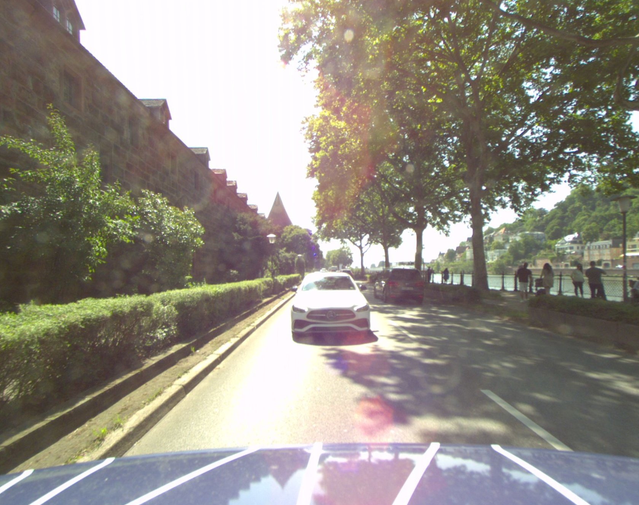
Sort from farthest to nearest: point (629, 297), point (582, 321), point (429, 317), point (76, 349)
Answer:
point (629, 297), point (429, 317), point (582, 321), point (76, 349)

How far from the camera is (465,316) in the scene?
12.2m

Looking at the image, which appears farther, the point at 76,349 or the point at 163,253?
the point at 163,253

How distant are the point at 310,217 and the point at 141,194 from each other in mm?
55207

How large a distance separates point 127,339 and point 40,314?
19.2 feet

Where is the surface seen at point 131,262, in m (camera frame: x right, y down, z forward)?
(-7.05, 0.42, 12.96)

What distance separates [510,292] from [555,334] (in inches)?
590

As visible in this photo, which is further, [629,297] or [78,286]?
[629,297]

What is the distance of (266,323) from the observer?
34.9ft

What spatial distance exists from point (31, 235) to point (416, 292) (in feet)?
40.7

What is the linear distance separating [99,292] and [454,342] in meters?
12.0

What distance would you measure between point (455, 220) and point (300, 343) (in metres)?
40.4

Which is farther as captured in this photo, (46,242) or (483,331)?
(483,331)

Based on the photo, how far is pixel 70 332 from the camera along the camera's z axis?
11.5 ft

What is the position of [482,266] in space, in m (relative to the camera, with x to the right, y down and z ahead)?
(8.39, 0.78, 17.81)

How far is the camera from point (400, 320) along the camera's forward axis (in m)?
10.8

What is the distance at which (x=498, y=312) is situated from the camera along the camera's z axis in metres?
12.6

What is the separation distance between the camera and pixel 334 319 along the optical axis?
742cm

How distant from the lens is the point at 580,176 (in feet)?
66.3

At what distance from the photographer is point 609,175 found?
17632 millimetres

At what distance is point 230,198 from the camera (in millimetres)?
31864

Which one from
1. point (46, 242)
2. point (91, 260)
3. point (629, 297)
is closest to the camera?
point (46, 242)

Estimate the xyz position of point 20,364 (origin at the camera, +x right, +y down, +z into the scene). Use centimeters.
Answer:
(-242, 91, 275)
